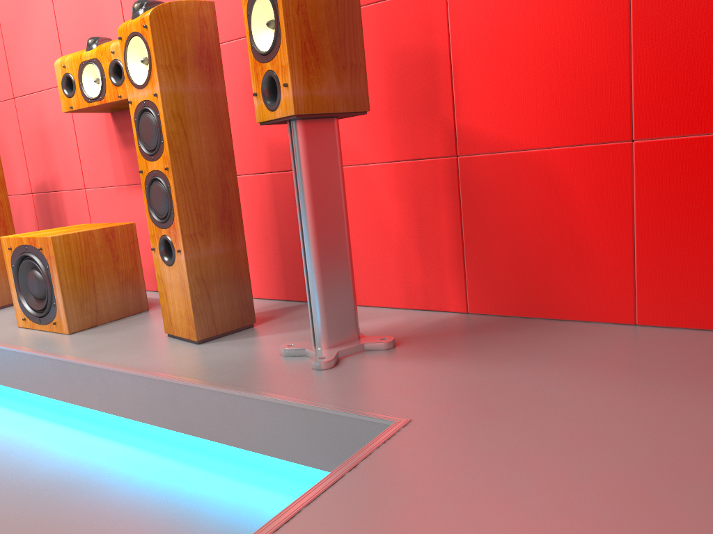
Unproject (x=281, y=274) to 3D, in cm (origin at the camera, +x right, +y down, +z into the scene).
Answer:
(-29, 3, 241)

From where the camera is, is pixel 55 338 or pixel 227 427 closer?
pixel 227 427

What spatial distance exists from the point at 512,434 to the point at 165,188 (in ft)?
4.12

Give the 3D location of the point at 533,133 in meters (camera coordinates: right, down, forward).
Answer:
(0.50, -0.38, 1.75)

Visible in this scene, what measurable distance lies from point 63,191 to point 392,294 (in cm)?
197

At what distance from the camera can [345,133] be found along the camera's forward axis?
211 cm

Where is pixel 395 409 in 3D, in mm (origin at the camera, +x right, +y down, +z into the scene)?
(83, 300, 1302)

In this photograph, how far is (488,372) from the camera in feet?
4.79

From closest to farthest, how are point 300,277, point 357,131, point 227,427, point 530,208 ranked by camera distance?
point 227,427 < point 530,208 < point 357,131 < point 300,277

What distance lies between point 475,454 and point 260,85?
1.05 metres

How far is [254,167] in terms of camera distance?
2.38 meters

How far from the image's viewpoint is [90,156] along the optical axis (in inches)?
116

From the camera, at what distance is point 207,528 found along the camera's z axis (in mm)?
1376

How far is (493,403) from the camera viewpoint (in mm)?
1283

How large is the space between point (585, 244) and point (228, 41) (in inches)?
59.0

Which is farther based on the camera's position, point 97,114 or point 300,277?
point 97,114

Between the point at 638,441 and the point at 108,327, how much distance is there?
1.84 meters

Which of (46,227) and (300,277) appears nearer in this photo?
(300,277)

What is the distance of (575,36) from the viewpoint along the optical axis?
164 centimetres

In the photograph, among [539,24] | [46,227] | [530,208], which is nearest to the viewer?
[539,24]

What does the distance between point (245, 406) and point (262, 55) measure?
2.86 ft

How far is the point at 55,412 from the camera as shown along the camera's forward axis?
85.3 inches

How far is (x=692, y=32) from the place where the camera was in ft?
4.88
